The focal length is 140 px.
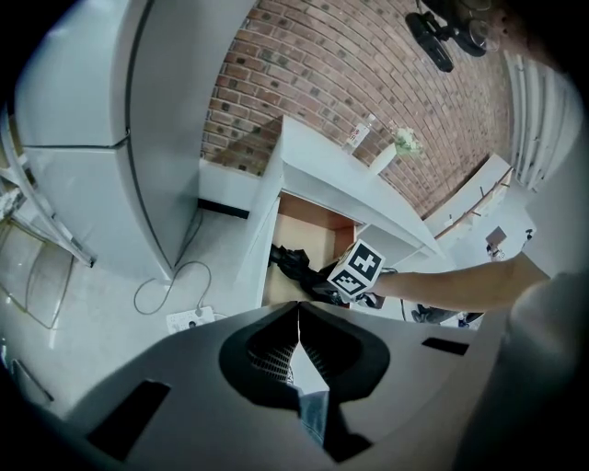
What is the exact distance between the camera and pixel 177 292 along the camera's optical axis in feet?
1.73

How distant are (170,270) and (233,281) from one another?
32.4 centimetres

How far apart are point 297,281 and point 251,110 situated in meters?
0.77

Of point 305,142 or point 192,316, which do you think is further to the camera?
point 192,316

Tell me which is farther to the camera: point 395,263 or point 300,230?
point 395,263

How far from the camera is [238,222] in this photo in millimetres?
944

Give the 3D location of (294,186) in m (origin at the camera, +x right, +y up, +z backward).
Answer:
(-0.005, 0.107, -0.294)

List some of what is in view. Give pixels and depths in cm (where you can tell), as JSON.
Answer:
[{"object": "brick wall", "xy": [368, 84]}, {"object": "drawer", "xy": [312, 221], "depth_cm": 46.8}, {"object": "grey cabinet", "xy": [92, 139]}]

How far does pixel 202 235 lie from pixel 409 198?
1.69 metres

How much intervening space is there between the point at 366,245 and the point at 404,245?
674mm

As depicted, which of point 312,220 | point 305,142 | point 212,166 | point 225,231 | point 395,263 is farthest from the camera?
point 225,231

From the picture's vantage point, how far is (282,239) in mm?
424

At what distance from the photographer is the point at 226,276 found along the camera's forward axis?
69.9 centimetres

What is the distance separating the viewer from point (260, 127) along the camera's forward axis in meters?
0.58

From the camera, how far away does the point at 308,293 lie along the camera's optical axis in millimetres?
409

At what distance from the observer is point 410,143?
0.50 m

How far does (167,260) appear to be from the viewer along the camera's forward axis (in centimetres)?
47.9

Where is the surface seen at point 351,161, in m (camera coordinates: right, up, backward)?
(0.233, 0.313, -0.525)
